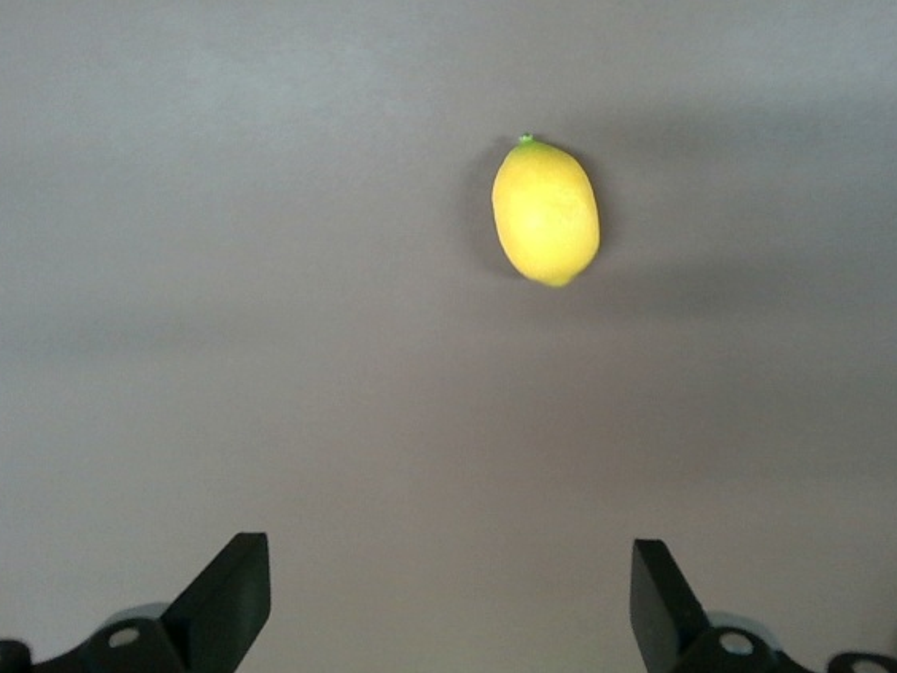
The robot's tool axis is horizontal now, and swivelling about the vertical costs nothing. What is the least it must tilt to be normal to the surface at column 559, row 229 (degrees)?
87
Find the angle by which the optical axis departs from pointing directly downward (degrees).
20
